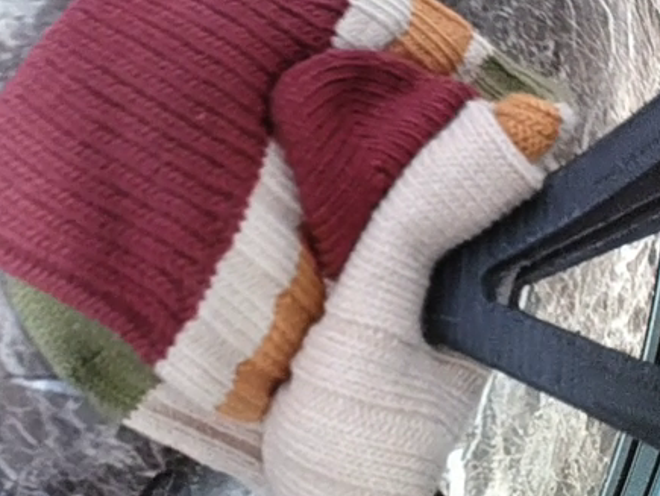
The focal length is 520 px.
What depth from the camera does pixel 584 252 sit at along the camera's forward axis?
0.089 m

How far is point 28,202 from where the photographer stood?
0.068 m

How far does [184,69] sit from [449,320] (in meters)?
0.061

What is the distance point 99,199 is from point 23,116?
18mm

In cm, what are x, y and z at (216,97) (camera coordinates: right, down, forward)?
(-1.7, -2.3, 7.7)

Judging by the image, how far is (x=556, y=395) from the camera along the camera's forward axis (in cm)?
7.0

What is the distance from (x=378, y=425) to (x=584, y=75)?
0.352 ft

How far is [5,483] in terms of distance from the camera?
0.080m

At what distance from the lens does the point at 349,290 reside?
8.4 cm

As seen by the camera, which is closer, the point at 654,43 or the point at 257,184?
the point at 257,184

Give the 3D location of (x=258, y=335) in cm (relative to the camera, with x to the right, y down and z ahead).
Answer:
(-1.1, 1.4, 8.3)

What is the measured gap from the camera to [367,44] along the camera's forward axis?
86 millimetres

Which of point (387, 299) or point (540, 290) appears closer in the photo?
point (387, 299)

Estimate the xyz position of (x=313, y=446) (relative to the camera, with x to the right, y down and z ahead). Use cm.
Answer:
(-0.2, 3.1, 7.8)

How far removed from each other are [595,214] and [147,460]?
92mm

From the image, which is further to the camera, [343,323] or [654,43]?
[654,43]

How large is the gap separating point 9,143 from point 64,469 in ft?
0.203

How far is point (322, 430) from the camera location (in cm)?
7.8

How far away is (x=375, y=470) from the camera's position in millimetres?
77

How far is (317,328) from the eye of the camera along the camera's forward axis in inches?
3.32

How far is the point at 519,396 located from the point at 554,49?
91mm
